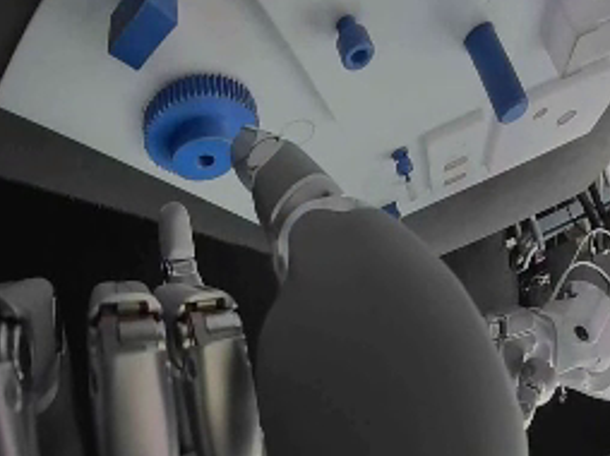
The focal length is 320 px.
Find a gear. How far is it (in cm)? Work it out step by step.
Location: (195, 126)
Opposite edges: (168, 171), (222, 78)
Size in the image = √((222 - 168)² + (171 - 78)²) = 108 px
Actual size ≈ 4.5 cm
Distance = focal length · actual size / size in the image = 320 · 4.5 / 108 = 13.3 cm
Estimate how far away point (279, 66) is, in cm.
14.1
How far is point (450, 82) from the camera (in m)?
0.151
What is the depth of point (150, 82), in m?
0.130
